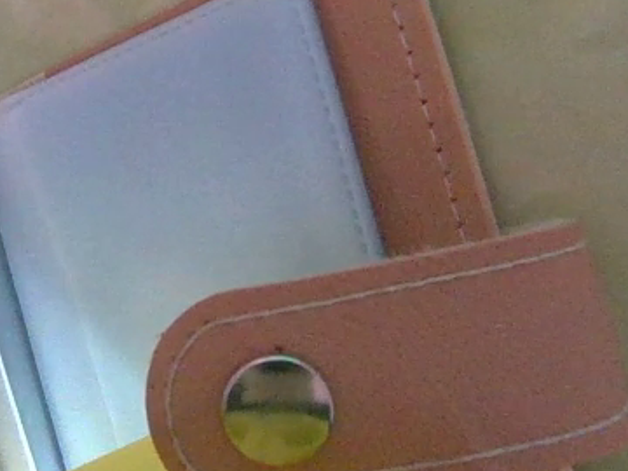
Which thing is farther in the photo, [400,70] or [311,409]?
[400,70]

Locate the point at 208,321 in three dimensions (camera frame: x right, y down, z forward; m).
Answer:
(-0.009, 0.008, 0.060)

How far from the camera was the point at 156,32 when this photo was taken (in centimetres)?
9.0

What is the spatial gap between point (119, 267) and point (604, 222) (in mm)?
63

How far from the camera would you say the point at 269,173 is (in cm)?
8.6

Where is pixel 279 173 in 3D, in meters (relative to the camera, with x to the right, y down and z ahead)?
(-0.004, -0.008, 0.086)

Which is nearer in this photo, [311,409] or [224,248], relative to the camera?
[311,409]

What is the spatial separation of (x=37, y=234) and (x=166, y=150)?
2.8 cm

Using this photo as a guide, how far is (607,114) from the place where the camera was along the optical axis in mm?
78

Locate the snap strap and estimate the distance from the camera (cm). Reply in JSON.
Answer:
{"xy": [398, 353], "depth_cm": 6.1}

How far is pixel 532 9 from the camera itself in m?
0.079

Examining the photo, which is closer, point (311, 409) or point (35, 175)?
point (311, 409)

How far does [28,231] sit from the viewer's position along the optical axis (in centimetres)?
10.2

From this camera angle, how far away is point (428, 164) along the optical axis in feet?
0.270

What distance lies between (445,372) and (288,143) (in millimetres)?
36

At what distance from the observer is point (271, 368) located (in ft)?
0.197

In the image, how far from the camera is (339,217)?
3.34 inches
